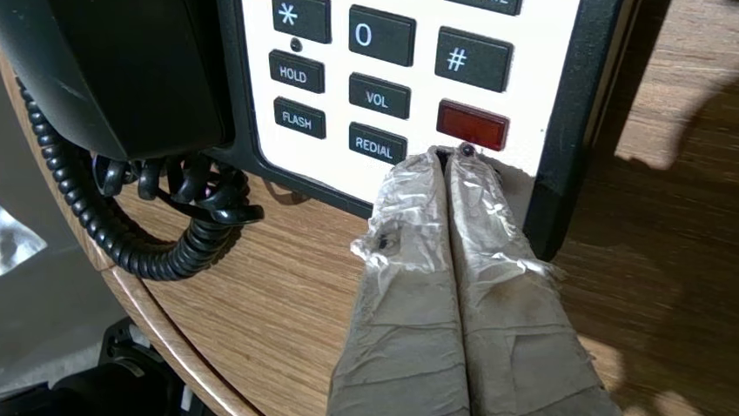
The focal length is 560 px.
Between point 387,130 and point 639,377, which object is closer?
point 387,130

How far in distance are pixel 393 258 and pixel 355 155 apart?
4.2cm

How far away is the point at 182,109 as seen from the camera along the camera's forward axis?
138 millimetres

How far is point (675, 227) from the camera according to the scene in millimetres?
131

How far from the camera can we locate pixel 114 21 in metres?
0.118

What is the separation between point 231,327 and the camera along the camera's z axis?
0.801ft

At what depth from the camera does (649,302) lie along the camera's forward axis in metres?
0.141

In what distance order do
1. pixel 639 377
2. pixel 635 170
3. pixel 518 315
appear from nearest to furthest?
1. pixel 518 315
2. pixel 635 170
3. pixel 639 377

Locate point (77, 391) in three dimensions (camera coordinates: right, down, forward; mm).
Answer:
(-259, 162, 498)

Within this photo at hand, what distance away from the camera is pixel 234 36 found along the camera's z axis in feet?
0.429

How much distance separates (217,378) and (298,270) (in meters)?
0.097

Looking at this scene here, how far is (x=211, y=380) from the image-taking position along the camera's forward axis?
26.7 cm

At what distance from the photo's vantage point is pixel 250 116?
143 mm

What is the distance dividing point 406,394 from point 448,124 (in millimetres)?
58

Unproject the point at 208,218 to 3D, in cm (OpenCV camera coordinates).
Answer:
(-5.3, 0.4, 18.3)

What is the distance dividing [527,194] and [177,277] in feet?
0.532

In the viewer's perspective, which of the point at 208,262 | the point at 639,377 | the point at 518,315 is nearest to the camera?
the point at 518,315

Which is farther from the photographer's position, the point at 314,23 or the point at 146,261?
the point at 146,261

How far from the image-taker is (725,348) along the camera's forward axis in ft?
0.443

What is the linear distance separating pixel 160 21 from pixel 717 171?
12.8cm

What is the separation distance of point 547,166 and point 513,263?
25 millimetres

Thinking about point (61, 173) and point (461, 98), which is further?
point (61, 173)

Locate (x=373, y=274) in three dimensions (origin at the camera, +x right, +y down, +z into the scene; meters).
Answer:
(0.001, 0.011, 0.094)
